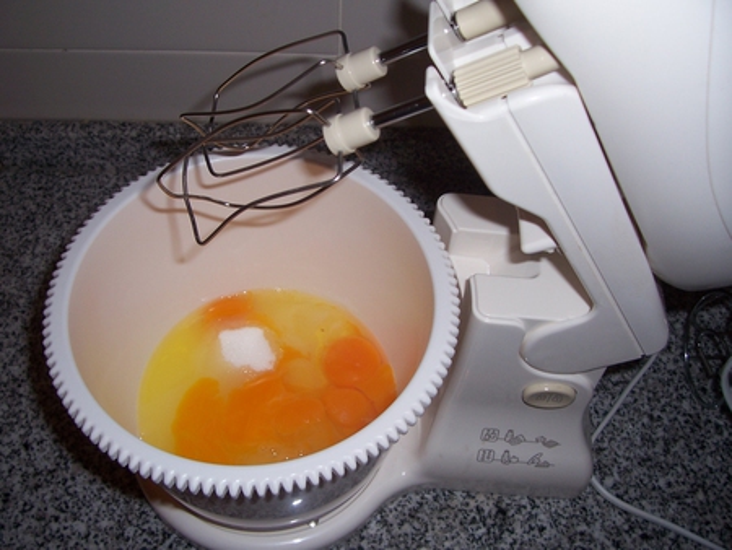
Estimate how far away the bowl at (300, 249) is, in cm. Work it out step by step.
Endpoints: (42, 338), (457, 338)
Physical span ≈ 25.9 cm
Span in pixels = 457 - 42 = 415 px
Focal length ≈ 720 px
Distance from the camera = focal length · physical span / span in pixels = 720 · 25.9 / 415 = 44.9 cm
